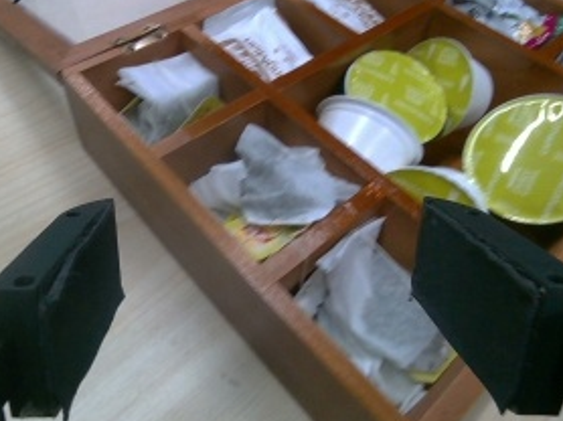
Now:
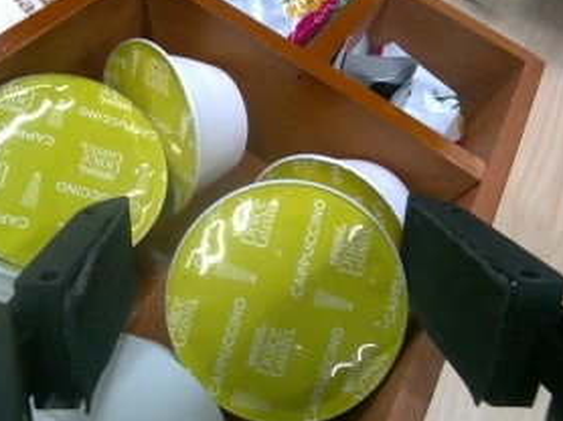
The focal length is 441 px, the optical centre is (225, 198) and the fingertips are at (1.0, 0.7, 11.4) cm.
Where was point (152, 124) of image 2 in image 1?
[439, 83]
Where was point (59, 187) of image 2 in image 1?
[396, 102]
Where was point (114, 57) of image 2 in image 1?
[414, 50]
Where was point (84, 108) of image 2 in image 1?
[406, 69]
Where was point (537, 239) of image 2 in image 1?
out of view
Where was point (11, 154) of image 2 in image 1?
[374, 83]
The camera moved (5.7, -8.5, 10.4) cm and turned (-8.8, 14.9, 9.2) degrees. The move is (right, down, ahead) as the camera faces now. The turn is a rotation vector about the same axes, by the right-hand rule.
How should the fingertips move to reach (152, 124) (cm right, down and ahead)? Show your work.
Same point in image 1: (439, 83)
Lens distortion: small
Corrected for the turn = (439, 83) rotated by (8.8, -14.9, -9.2) degrees = (294, -4)
Parallax in x = 294 - 152 = 142 px
Pixels from centre = 294 - 225 = 69 px
Depth = (focal length · move right - pixels from centre · move ahead) / parallax = (441 · 5.7 - 69 · 10.4) / 142 = (2513.7 - 717.6) / 142 = 1796.1 / 142 = 12.6 cm
Right of the camera = (x - centre x) · depth / focal length = (152 - 225) · 12.6 / 441 = -2.1 cm
Down from the camera = (y - centre y) · depth / focal length = (124 - 198) · 12.6 / 441 = -2.1 cm
From the fingertips = (right, down, depth) - fingertips = (-2.1, -2.1, 12.6) - (1.0, 0.7, 11.4) = (-3.1, -2.8, 1.2) cm
Would the fingertips close on that exact spot? no
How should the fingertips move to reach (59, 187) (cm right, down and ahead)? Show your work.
Same point in image 1: (396, 102)
Lens distortion: small
Corrected for the turn = (396, 102) rotated by (8.8, -14.9, -9.2) degrees = (257, 19)
Parallax in x = 257 - 59 = 198 px
Pixels from centre = 257 - 225 = 32 px
Depth = (focal length · move right - pixels from centre · move ahead) / parallax = (441 · 5.7 - 32 · 10.4) / 198 = (2513.7 - 332.8) / 198 = 2180.9 / 198 = 11.0 cm
Right of the camera = (x - centre x) · depth / focal length = (59 - 225) · 11.0 / 441 = -4.1 cm
Down from the camera = (y - centre y) · depth / focal length = (187 - 198) · 11.0 / 441 = -0.3 cm
From the fingertips = (right, down, depth) - fingertips = (-4.1, -0.3, 11.0) - (1.0, 0.7, 11.4) = (-5.1, -1.0, -0.4) cm
Would the fingertips close on that exact spot? no
